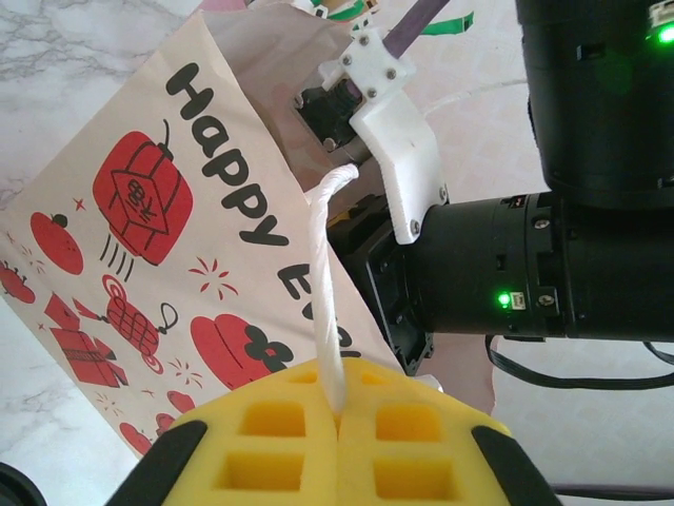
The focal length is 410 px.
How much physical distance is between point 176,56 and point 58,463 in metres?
0.28

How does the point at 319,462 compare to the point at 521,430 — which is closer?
the point at 319,462

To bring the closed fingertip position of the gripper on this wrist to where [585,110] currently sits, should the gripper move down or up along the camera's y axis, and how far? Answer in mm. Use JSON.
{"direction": "up", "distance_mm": 65}

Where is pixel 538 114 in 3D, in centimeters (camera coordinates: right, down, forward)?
(5.6, -3.8, 11.3)

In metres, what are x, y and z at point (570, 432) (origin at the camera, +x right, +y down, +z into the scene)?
(0.351, 0.271, 0.610)

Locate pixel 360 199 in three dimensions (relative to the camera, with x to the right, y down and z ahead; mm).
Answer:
(12, -25, 197)

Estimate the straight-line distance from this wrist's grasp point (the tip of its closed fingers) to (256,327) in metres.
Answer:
0.09

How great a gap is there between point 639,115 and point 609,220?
4.2 centimetres

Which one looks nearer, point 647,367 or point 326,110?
point 326,110

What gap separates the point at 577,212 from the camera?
13.4 cm

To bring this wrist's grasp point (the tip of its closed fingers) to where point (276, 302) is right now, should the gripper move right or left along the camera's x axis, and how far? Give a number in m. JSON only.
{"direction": "left", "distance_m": 0.024}

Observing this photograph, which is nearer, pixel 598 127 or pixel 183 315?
pixel 598 127

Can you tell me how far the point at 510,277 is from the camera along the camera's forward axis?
143 mm

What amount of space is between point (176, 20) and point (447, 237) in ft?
1.56

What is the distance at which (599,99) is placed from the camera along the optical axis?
0.320ft

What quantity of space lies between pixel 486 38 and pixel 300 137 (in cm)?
45.8

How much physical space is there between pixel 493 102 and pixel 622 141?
476 mm

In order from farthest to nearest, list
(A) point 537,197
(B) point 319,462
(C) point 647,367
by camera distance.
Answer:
(C) point 647,367 > (A) point 537,197 > (B) point 319,462

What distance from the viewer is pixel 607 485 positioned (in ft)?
1.99

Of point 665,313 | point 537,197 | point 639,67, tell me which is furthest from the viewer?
point 537,197

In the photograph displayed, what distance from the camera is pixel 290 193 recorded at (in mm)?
138

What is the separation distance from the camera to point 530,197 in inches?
5.93

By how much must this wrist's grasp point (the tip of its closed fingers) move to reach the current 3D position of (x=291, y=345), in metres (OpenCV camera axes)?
(-0.019, 0.009, 0.074)

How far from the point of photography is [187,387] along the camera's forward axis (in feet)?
0.72

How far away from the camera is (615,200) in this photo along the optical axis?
0.359ft

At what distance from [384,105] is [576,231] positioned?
8.0 cm

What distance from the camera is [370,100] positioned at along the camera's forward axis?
0.15 m
